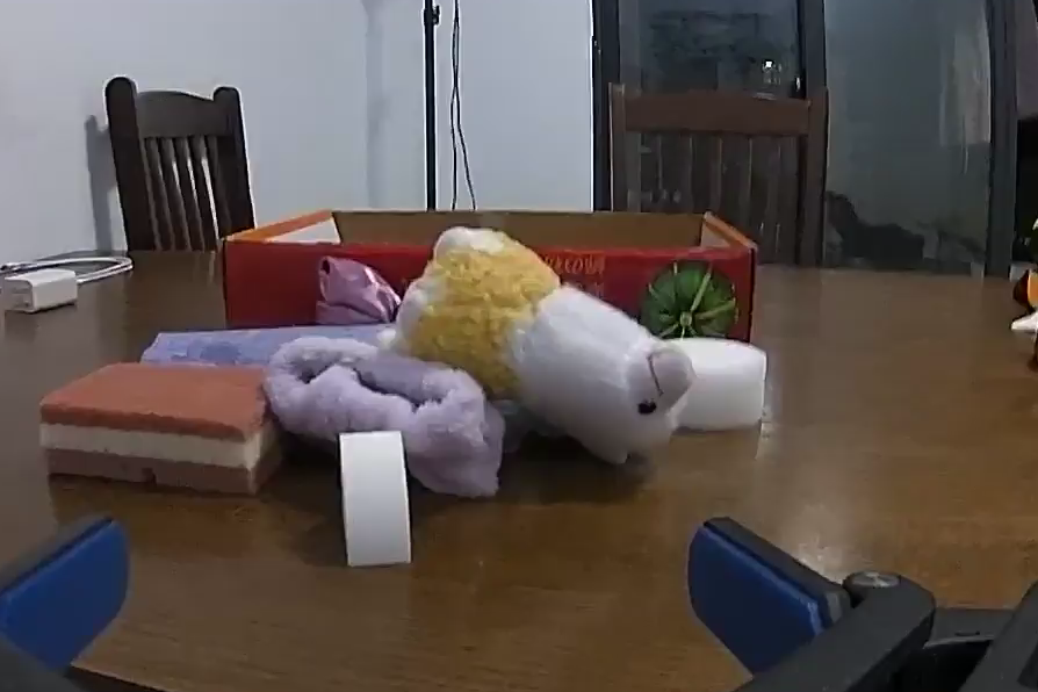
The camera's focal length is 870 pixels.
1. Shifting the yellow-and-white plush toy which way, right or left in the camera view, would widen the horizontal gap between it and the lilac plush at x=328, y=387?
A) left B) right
B
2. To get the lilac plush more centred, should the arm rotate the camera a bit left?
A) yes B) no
A
